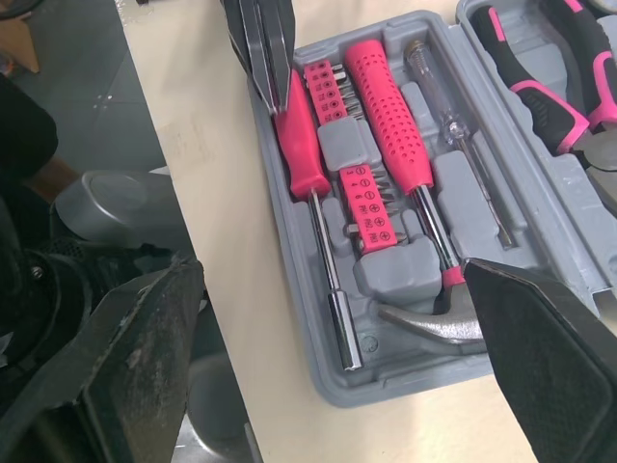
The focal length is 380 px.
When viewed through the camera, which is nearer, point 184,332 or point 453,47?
point 184,332

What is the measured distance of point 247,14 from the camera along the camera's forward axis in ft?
0.61

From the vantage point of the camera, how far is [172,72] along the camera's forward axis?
0.928 ft

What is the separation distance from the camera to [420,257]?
17.4cm

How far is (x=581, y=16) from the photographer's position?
0.648 ft

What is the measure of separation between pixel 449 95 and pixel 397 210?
72 mm

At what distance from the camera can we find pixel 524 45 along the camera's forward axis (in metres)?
0.22

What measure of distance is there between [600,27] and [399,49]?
102mm

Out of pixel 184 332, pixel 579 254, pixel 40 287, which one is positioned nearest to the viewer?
pixel 184 332

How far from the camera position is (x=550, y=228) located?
0.537 ft

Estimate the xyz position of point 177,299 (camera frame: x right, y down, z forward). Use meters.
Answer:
(-0.028, 0.014, 0.083)

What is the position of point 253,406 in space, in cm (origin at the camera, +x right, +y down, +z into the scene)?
(-2.7, 8.5, 18.7)

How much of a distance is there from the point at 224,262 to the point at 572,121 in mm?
193

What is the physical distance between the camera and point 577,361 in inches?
2.32

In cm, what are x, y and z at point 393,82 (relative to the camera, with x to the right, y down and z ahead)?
(4.8, -8.6, 21.3)

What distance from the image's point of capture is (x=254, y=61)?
0.19 meters

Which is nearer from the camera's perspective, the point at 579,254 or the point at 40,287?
the point at 579,254

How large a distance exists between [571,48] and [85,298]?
35.5 centimetres

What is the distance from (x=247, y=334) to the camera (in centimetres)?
20.1

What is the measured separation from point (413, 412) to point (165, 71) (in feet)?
0.92

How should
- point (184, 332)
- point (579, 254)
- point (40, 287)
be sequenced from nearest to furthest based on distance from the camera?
1. point (184, 332)
2. point (579, 254)
3. point (40, 287)

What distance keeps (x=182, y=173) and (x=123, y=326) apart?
0.653ft

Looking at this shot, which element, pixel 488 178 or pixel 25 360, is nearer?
pixel 488 178
